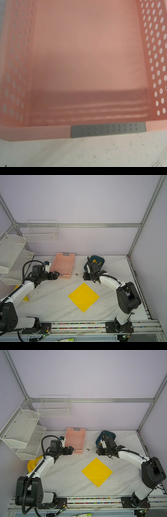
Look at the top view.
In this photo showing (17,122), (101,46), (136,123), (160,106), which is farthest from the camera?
(101,46)

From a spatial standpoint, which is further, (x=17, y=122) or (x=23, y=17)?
(x=23, y=17)

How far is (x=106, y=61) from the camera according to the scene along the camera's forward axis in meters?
0.28

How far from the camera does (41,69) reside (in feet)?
0.86

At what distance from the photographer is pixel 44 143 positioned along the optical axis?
0.749 feet

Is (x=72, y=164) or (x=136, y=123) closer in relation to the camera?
(x=136, y=123)

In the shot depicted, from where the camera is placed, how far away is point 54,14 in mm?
298

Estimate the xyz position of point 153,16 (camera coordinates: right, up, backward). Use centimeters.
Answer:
(12.5, 11.4, -26.3)

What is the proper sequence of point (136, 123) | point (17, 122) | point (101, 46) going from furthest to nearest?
point (101, 46) → point (17, 122) → point (136, 123)

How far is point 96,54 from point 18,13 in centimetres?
12.0

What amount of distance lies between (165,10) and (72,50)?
0.535 feet

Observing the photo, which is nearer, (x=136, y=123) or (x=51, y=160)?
(x=136, y=123)

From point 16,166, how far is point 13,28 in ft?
0.50

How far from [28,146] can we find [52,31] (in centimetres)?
16.9

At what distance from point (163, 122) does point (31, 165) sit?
0.565ft

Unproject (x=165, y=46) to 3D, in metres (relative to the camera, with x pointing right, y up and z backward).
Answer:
(0.128, 0.055, -0.223)

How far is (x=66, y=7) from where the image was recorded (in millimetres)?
307

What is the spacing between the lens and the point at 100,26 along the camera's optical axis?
0.988 ft

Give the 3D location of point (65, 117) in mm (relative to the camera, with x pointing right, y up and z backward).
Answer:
(-23, -47, -240)

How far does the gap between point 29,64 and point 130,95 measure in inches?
6.29

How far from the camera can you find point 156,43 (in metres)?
0.25

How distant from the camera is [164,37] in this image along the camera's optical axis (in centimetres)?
22.8

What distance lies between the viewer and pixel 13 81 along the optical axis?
196 mm
